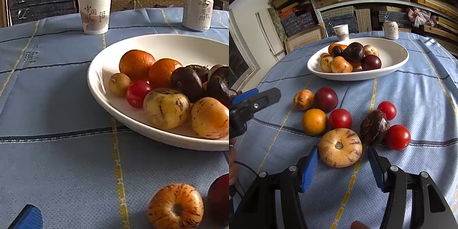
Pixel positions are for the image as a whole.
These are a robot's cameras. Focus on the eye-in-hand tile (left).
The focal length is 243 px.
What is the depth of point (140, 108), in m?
0.261
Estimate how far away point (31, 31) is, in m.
0.471
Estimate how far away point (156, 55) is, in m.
0.360
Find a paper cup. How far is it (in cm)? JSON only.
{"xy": [94, 12], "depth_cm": 42.0}
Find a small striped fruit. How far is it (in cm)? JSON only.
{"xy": [175, 209], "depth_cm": 16.2}
